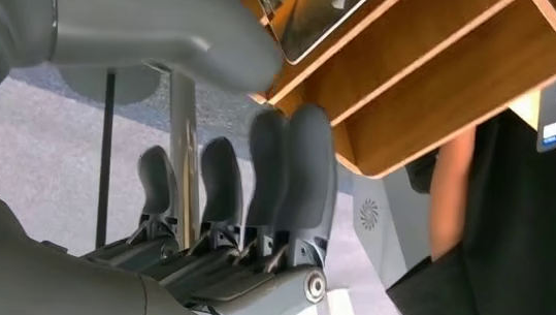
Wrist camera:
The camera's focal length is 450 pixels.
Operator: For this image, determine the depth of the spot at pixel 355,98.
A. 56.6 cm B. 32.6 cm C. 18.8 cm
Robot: C. 18.8 cm
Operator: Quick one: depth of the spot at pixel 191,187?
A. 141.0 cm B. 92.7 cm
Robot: B. 92.7 cm
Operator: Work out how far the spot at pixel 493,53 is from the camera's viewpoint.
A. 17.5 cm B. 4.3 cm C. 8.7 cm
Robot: A. 17.5 cm
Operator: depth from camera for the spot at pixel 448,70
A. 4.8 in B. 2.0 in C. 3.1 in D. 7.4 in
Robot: D. 7.4 in
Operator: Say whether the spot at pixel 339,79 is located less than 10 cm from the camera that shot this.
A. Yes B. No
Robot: B. No
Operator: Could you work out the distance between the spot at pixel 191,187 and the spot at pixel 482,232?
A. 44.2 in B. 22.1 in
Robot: B. 22.1 in
